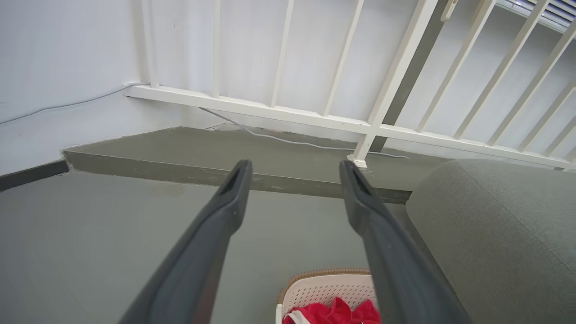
Query: Compare the depth of the surface at (460, 74) and the surface at (106, 50). Which is farther?
Result: The surface at (460, 74).
Query: Tell me the distance from the viewpoint to the surface at (217, 11).
Result: 0.573 meters.
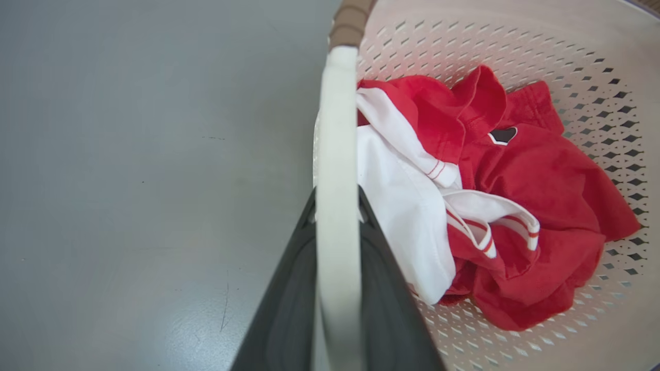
Query: Tell me the distance from the viewpoint to the surface at (435, 195).
Result: 0.146 meters.
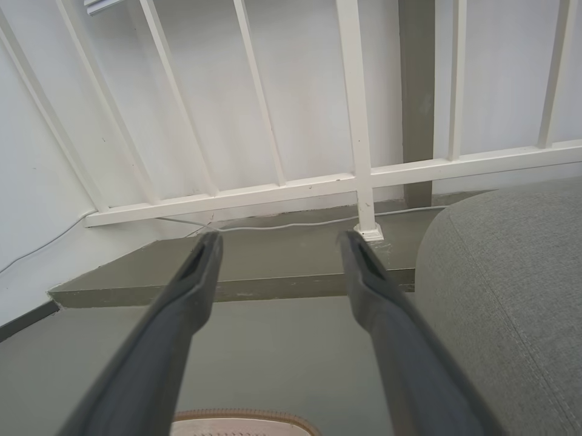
Query: Tell me the distance from the viewpoint to the surface at (49, 309).
Result: 0.884 meters.
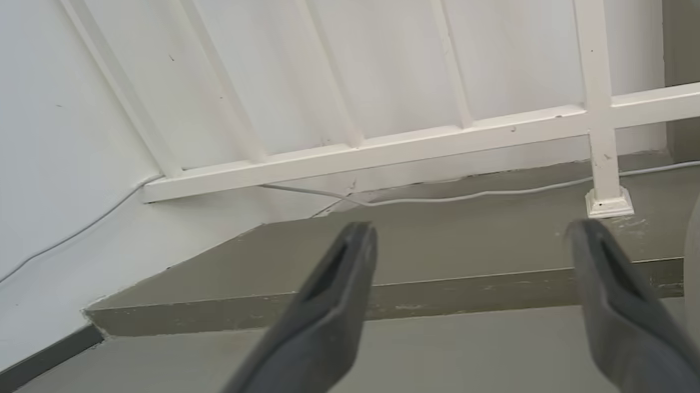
Query: Tell me the distance from the viewpoint to the surface at (63, 214).
Result: 0.984 meters.
